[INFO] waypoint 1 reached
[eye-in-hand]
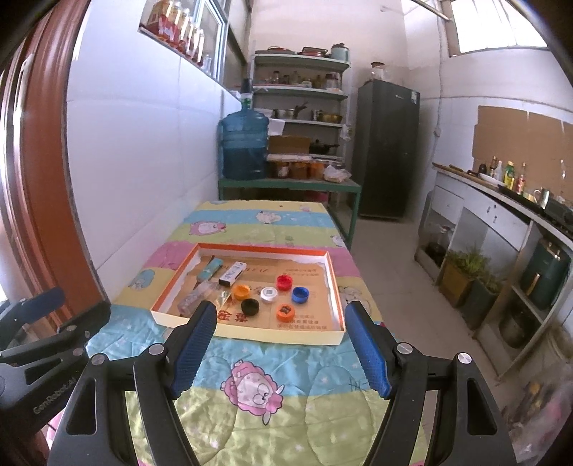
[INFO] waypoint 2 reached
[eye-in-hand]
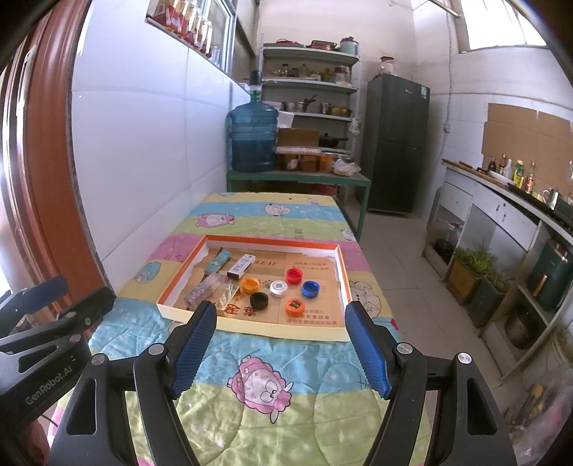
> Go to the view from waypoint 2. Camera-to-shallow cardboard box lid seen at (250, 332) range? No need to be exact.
Around 29 cm.
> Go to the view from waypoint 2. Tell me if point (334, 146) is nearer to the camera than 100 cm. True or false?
false
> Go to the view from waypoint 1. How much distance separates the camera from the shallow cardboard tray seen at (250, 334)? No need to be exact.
Looks like 29 cm.
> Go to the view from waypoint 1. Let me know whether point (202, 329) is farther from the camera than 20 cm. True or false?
false
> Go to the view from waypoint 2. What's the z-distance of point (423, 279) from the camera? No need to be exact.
Looks like 124 cm.
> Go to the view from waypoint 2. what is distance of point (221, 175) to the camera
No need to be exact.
Point (221, 175) sits about 103 cm away.
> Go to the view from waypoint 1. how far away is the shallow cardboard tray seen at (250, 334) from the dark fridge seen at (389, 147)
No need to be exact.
approx 219 cm
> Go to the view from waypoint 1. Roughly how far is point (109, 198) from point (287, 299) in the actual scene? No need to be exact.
About 39 cm, straight-line.
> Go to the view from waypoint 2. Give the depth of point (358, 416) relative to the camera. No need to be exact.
19 cm.
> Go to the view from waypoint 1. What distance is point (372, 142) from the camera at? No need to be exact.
It's roughly 183 cm from the lens.
